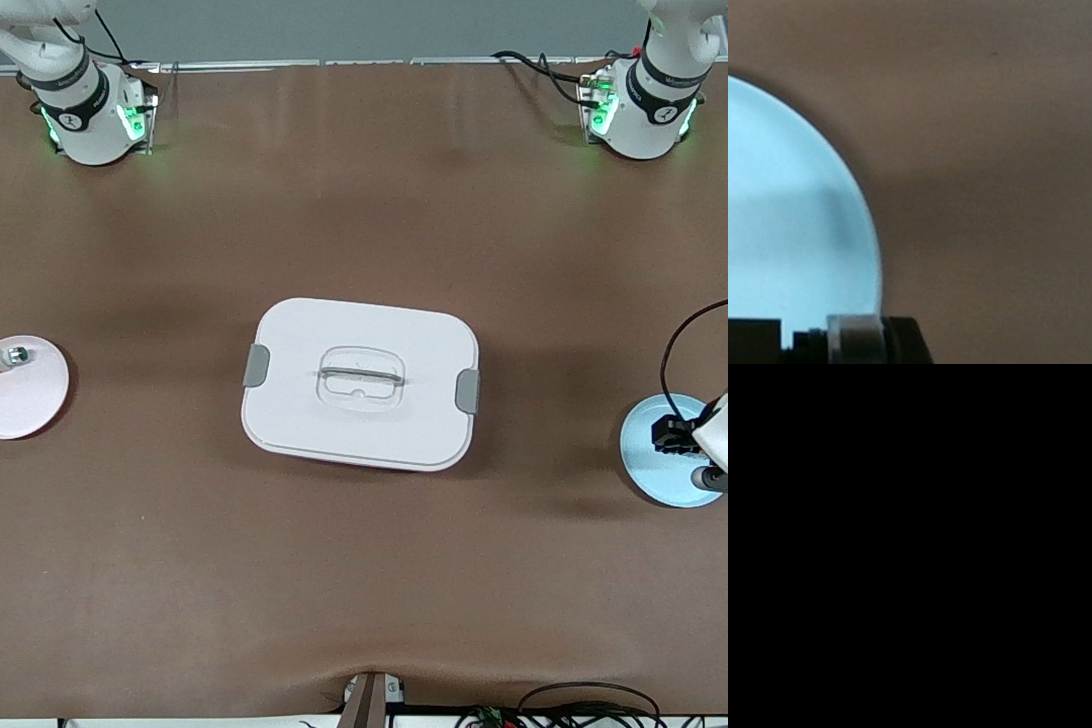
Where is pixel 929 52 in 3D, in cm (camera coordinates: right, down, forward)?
(0.8, -5.6, 27.4)

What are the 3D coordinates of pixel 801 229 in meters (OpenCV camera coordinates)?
(-0.047, 0.021, 0.269)

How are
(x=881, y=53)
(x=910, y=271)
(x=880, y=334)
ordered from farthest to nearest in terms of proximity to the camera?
(x=910, y=271) → (x=881, y=53) → (x=880, y=334)

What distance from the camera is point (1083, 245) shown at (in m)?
0.310

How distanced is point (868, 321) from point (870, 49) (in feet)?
0.492

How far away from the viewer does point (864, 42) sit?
0.266 metres

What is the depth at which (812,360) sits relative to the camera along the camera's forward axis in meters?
0.133

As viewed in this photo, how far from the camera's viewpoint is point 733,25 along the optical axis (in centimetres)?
25.1

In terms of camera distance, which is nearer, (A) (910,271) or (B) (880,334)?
(B) (880,334)

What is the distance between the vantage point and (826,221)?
269 mm

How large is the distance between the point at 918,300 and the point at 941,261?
0.82 inches

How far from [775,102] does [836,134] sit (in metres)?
0.036

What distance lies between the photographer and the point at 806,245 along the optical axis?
0.889 feet

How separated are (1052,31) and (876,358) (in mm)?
194

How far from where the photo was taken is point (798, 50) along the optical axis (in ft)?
0.854

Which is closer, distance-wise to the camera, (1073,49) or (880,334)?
(880,334)

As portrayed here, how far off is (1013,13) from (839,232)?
0.397 feet

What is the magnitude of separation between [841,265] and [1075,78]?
0.432 feet

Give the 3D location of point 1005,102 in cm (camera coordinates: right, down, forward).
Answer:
(4.1, -3.6, 28.6)

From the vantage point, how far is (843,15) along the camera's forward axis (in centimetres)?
26.1

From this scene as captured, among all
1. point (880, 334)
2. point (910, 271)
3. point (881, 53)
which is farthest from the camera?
point (910, 271)

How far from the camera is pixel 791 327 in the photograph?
27.8 centimetres
